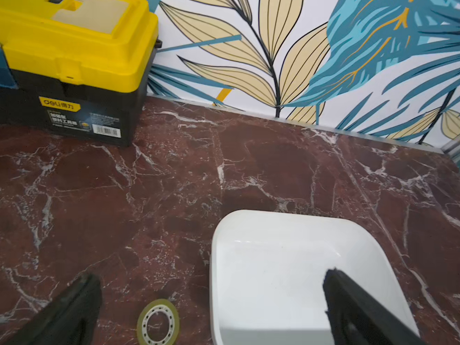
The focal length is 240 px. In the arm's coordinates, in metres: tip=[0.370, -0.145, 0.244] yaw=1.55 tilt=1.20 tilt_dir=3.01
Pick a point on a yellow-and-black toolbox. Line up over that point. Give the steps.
Yellow-and-black toolbox: at (6, 41)
Where the gripper would land: (156, 336)
Error right in the picture ~ -0.217 m
Error up in the picture ~ 0.235 m
Picture right, in the arm's axes = (cos(yaw), sin(yaw)) = (cos(1.55), sin(1.55)) = (0.021, 1.000)
Picture up, in the arm's axes = (-sin(yaw), cos(yaw)) = (-1.000, 0.021)
Move = error right * picture right + error up * picture up = -0.217 * (0.021, 1.000) + 0.235 * (-1.000, 0.021) = (-0.240, -0.212) m
Goal = tip + move = (0.370, -0.145) + (-0.240, -0.212) = (0.130, -0.357) m
Length of the move = sqrt((-0.240)**2 + (-0.212)**2) = 0.320 m
Lined up already (within 0.02 m)? 0.320 >= 0.02, so no
